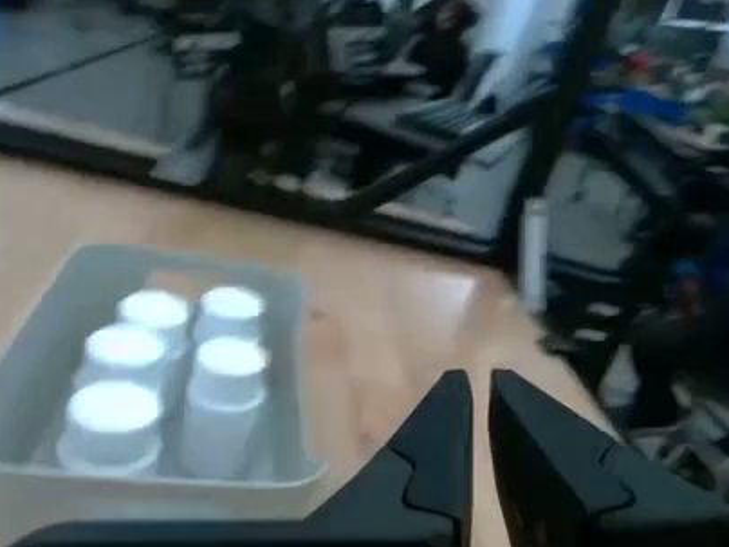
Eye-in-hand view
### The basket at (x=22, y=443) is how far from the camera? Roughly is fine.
30cm

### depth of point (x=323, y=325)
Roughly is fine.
52cm

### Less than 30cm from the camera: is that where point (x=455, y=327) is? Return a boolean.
false

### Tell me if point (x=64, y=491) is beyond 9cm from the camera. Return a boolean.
true

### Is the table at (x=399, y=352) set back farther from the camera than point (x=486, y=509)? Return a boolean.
true

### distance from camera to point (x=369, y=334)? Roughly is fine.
53cm

